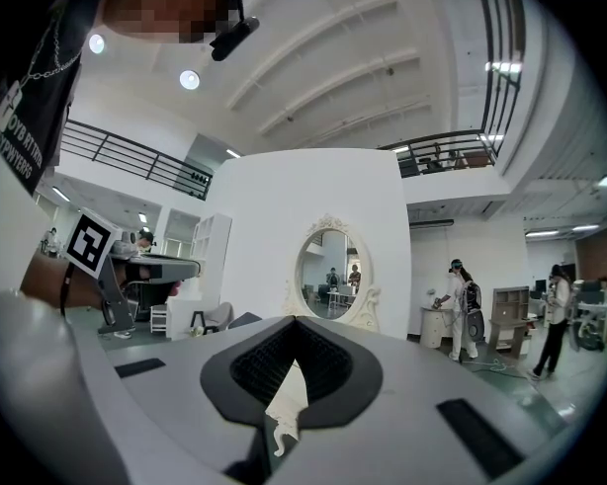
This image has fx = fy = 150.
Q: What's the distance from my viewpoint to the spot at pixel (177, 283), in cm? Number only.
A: 22.0
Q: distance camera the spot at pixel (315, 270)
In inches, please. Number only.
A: 39.7
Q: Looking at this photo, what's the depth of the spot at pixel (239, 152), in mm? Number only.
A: 4058
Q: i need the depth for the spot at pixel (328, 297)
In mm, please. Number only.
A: 908
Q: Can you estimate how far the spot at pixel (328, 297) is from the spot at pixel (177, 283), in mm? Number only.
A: 836
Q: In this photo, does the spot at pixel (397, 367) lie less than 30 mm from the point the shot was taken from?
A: No
